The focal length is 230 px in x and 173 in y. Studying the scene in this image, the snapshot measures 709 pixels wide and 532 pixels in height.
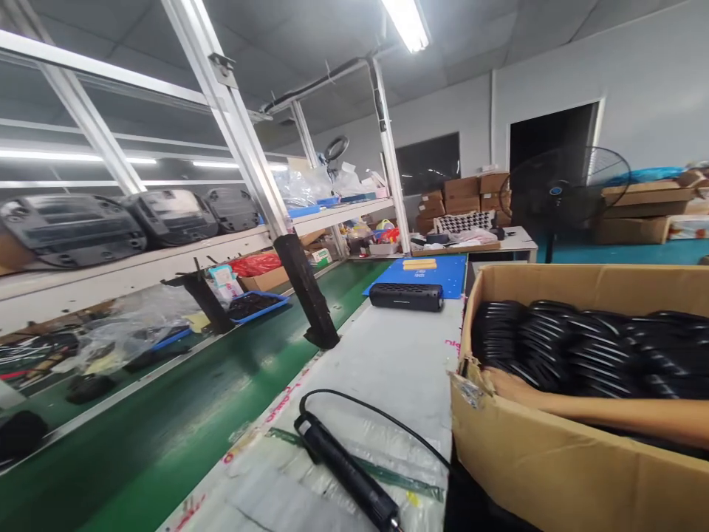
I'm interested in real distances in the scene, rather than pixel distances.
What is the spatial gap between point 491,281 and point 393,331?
1.171 feet

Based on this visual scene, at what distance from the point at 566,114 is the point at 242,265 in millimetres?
3821

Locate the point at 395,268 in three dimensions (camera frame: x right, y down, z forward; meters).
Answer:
(0.202, 0.019, 1.180)

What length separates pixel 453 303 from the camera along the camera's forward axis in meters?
0.77

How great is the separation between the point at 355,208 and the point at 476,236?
845mm

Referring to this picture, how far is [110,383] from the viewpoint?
0.67m

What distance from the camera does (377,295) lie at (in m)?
0.78

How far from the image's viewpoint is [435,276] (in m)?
1.01

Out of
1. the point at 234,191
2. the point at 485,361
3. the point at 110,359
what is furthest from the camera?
the point at 110,359

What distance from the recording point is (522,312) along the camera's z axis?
2.153ft

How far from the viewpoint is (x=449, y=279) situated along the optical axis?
964 millimetres

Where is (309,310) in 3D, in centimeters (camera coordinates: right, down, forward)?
(-11.3, 14.8, 57.8)

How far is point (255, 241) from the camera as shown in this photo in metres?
0.47

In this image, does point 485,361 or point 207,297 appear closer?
point 485,361

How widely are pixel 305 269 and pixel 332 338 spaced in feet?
0.89

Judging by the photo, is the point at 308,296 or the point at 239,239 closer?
the point at 239,239

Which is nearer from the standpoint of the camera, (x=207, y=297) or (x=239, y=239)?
(x=239, y=239)

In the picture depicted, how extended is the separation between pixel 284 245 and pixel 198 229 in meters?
0.17

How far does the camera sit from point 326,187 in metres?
0.97

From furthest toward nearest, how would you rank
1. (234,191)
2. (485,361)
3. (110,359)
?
(110,359) → (485,361) → (234,191)

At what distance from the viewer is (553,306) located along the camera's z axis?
0.67m

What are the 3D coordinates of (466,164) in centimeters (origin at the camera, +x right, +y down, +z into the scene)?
(146.2, -175.1, 310.8)

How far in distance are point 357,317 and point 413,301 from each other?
19.8 centimetres
